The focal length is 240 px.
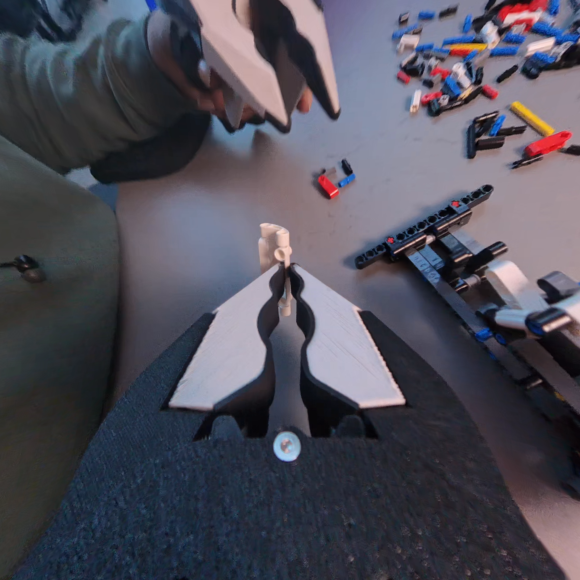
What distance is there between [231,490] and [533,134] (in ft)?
0.91

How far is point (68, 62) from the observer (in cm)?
24.9

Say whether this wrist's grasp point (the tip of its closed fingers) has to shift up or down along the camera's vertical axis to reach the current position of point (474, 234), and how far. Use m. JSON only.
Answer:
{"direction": "up", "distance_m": 0.024}

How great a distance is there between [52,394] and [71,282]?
0.09 meters

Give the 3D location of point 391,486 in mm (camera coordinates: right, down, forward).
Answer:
(19, 37, 46)

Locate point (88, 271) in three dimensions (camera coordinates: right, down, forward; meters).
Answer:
(-0.186, -0.017, 0.225)

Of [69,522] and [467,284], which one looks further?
[467,284]

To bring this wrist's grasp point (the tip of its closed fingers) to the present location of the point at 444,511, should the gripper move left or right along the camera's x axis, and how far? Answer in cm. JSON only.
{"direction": "right", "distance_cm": 2.7}

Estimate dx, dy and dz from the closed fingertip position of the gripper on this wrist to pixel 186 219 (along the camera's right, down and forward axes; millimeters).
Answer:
(-111, -61, 110)

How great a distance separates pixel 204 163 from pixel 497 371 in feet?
1.07

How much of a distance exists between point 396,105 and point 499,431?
0.875ft

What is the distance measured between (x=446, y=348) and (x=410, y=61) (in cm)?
26.9

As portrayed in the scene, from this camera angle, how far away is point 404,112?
22.2cm

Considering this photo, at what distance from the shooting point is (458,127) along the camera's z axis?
0.20 m

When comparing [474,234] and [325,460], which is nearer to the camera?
[325,460]

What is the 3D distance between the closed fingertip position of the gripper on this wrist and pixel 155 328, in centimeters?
15.5

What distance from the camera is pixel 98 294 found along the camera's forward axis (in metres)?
0.22

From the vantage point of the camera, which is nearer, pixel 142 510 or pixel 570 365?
pixel 142 510

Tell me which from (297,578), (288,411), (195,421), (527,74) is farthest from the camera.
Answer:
(527,74)

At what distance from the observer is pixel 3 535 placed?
0.487 feet

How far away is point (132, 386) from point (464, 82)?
313 mm

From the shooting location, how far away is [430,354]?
0.15 m

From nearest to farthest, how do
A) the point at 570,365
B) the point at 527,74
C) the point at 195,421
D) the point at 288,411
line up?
the point at 195,421
the point at 570,365
the point at 288,411
the point at 527,74

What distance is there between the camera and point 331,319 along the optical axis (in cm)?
9.3

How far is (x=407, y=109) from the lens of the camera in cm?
22.2

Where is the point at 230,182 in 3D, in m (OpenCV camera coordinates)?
(-0.064, -0.115, 0.261)

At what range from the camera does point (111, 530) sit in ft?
0.13
